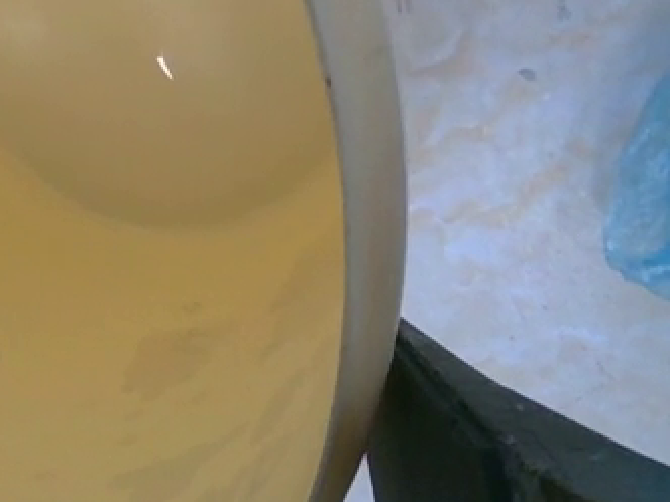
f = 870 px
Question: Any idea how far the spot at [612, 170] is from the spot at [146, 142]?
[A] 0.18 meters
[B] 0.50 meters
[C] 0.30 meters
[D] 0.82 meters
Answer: [A] 0.18 meters

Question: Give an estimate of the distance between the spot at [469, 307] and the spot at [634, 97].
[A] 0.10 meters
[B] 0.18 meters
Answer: [A] 0.10 meters

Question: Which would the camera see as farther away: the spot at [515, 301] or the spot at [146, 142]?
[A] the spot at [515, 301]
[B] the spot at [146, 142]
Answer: [A] the spot at [515, 301]

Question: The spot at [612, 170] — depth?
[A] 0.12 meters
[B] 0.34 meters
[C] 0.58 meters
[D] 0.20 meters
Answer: [B] 0.34 meters

